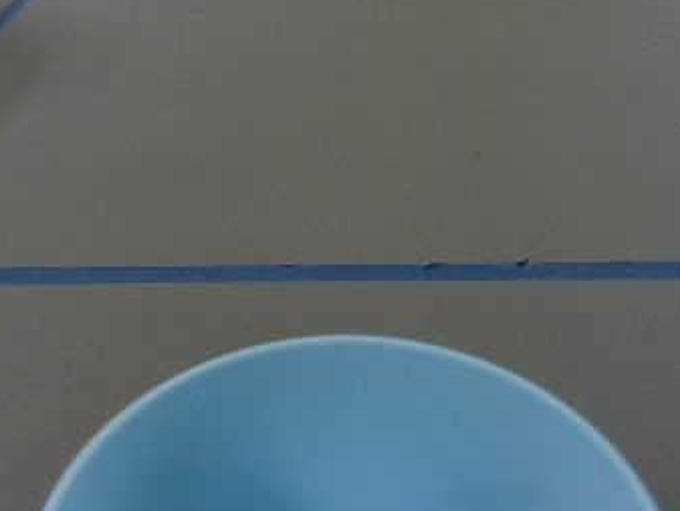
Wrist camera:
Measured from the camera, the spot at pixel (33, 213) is 35cm away.
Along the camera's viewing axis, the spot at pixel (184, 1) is 55cm out.
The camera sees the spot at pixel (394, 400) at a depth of 14cm.
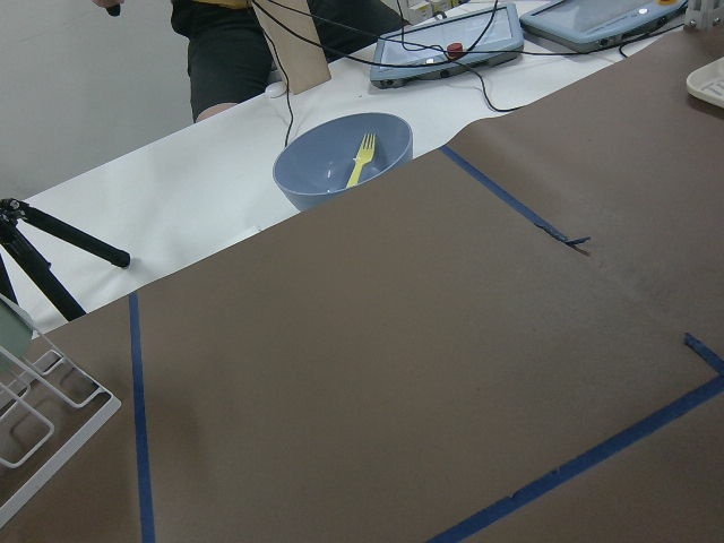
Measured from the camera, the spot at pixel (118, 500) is 40cm away.
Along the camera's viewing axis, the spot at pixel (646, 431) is 33cm out.
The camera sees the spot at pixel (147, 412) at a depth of 46cm.
